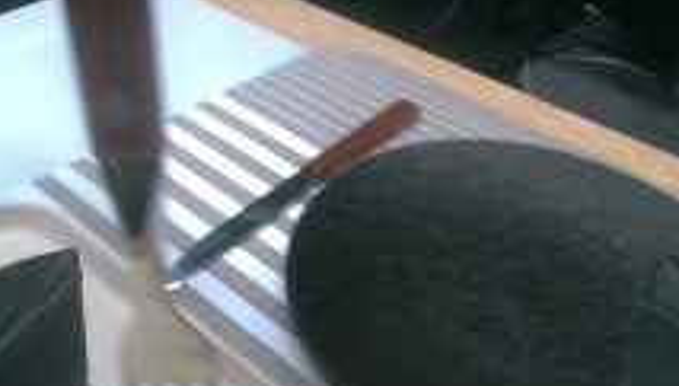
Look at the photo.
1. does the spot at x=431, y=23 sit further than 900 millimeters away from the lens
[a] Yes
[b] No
a
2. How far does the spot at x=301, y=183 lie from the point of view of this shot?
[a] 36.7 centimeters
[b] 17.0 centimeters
a
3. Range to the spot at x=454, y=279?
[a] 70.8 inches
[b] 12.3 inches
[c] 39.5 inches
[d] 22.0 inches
b
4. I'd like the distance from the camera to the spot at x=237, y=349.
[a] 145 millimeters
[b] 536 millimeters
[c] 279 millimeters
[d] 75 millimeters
c
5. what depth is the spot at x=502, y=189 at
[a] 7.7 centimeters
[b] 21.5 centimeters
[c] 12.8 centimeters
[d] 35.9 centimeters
d
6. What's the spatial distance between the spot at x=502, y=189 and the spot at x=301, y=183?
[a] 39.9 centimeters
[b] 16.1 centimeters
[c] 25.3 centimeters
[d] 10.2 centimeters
d
